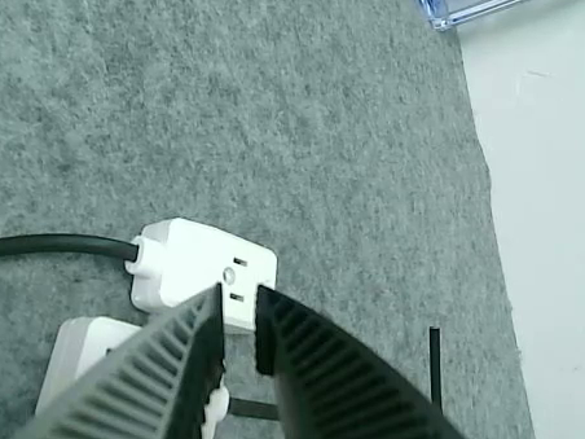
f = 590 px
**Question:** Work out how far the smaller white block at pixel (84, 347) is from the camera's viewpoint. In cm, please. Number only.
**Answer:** 12.6

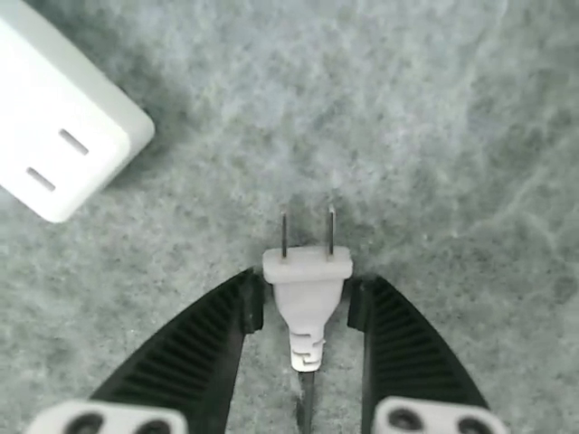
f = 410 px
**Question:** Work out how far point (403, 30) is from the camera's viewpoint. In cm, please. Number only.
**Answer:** 10.0

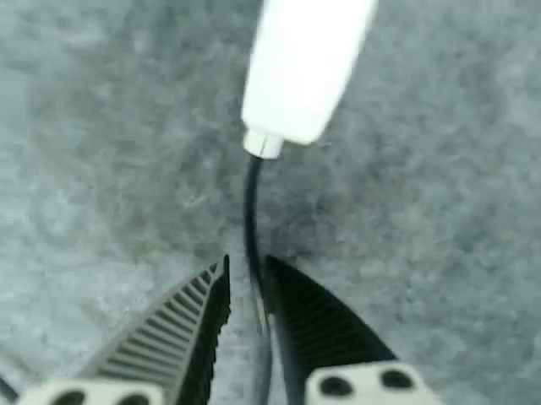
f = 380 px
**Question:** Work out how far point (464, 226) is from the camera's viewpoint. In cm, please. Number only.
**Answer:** 11.5

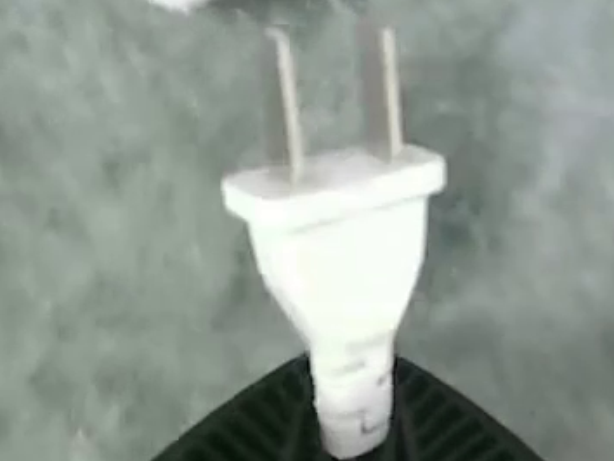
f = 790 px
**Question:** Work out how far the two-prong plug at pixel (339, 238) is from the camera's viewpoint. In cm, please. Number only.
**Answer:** 9.8

